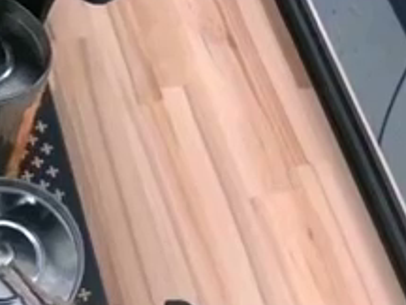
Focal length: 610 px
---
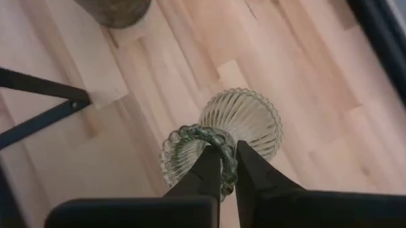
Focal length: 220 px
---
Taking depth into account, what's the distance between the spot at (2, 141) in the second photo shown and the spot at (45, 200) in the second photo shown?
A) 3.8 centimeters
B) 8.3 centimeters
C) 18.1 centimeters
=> B
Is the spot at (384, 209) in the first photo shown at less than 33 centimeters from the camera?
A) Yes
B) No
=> B
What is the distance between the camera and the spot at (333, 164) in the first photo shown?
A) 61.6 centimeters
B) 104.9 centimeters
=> A
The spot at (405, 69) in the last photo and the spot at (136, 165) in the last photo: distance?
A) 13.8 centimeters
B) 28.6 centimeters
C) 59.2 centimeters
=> B
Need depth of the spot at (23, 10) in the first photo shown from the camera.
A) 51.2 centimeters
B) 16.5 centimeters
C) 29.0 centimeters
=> C
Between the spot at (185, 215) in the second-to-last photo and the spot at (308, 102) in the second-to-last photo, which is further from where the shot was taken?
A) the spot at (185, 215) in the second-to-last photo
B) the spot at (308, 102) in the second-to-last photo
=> B
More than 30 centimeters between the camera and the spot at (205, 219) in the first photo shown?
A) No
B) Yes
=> B
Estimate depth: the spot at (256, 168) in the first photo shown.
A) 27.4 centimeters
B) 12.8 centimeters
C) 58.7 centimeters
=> C
